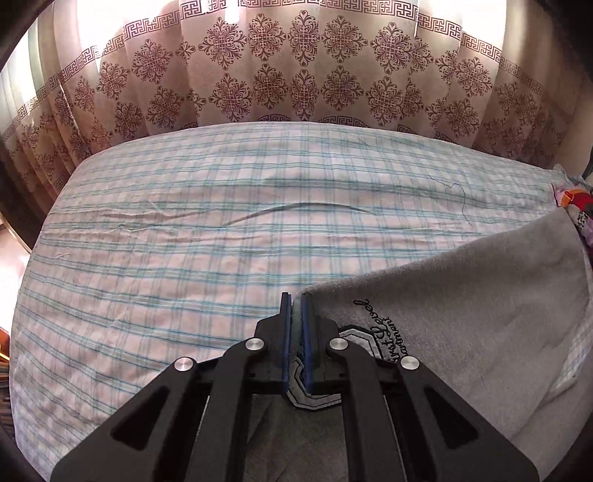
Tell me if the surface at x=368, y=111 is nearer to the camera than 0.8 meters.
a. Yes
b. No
a.
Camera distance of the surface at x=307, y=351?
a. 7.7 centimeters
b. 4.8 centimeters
a.
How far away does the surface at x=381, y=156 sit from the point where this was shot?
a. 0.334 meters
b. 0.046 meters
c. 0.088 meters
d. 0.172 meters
a.
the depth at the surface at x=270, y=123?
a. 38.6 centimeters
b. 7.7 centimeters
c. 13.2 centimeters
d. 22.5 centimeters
a.
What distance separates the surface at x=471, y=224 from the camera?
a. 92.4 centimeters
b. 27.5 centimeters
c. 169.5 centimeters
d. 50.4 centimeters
b.
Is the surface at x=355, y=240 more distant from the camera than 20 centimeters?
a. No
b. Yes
b.
